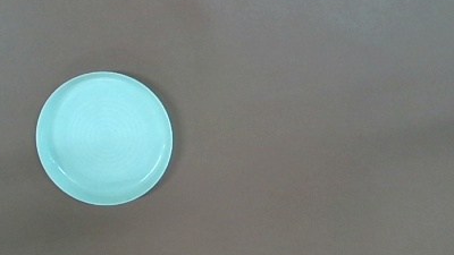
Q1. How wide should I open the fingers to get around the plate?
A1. 186 mm

